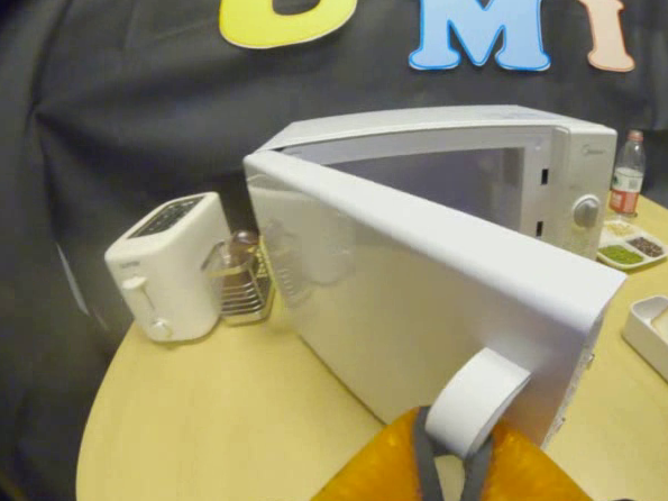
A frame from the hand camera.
Estimate depth: the wooden table at (210, 435). Reply in plain English. Maybe 34.6 centimetres.
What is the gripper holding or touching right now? The microwave door's handle
What is the depth value of the small white tray at (665, 361)? Reply in plain English. About 25.7 centimetres.
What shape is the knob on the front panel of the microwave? The knob is round.
distance camera the plastic bottle at (627, 175)
Reply in plain English. Looks like 51.3 centimetres.
When you look at this picture and think about how far things are from the camera, which would you say is nearer, the spot at pixel (647, 73) or the white microwave at (564, 165)? Reply in plain English. The white microwave at (564, 165) is nearer the lens.
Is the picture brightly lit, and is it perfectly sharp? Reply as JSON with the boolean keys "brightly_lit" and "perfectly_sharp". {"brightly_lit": true, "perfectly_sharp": false}
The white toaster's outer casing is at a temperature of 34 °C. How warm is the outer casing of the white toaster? The toaster's outer casing is at 34 °C.
